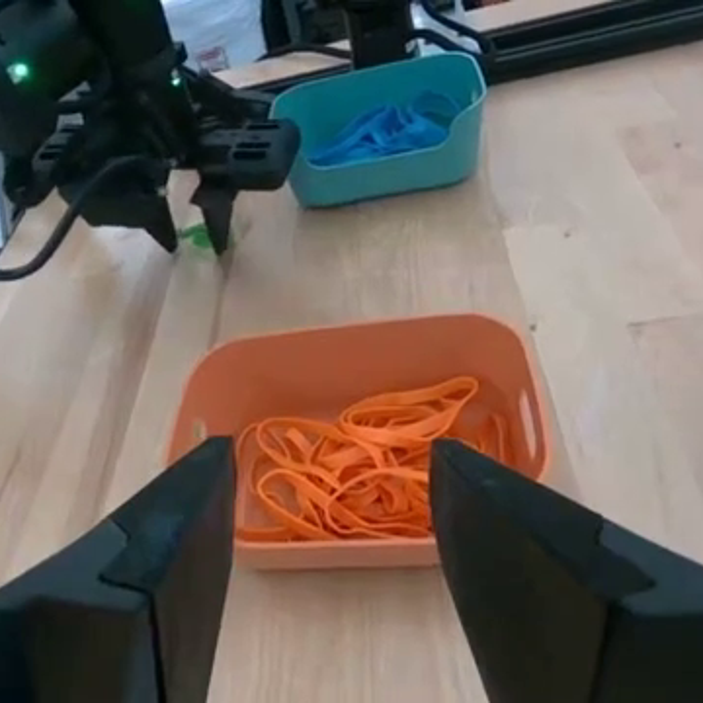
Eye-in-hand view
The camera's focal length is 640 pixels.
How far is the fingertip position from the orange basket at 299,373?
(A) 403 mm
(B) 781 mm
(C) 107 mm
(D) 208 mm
(D) 208 mm
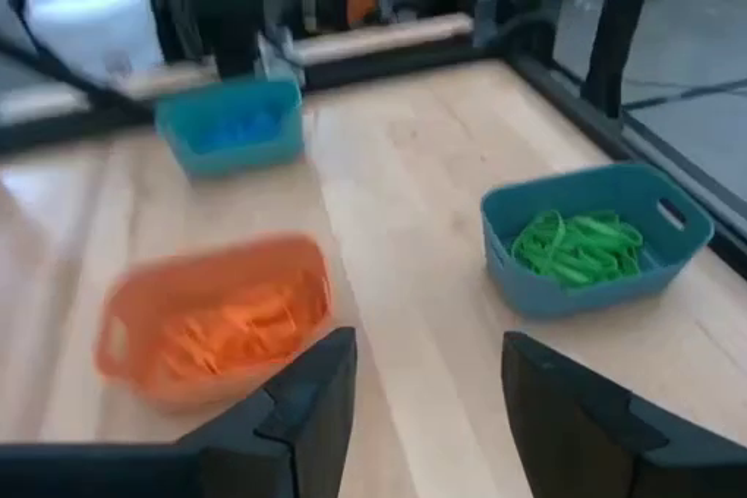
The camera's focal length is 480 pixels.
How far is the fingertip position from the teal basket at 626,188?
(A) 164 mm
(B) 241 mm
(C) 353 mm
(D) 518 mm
(C) 353 mm
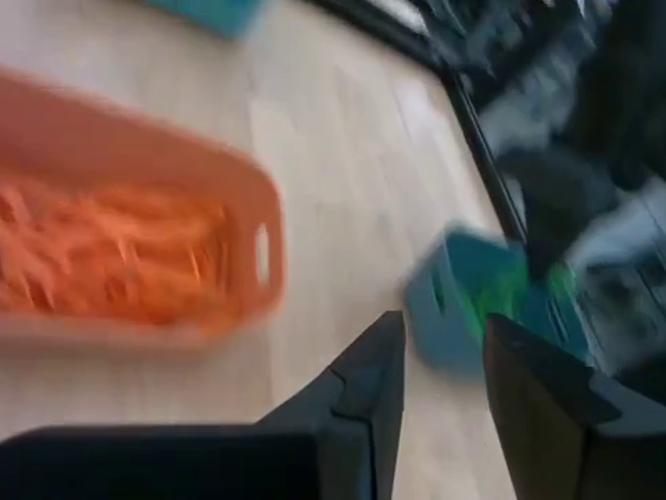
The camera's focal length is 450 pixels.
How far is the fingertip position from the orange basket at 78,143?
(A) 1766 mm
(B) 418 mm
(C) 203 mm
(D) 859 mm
(C) 203 mm
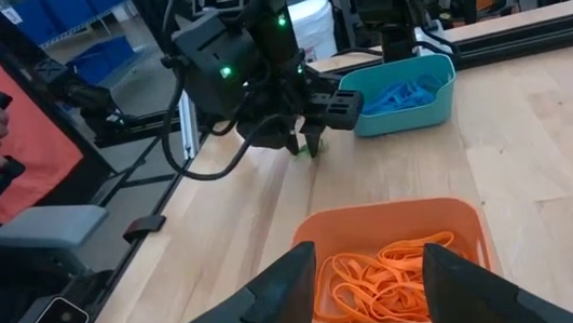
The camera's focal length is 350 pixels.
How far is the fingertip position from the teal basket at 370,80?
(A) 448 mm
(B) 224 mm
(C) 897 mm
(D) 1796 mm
(A) 448 mm
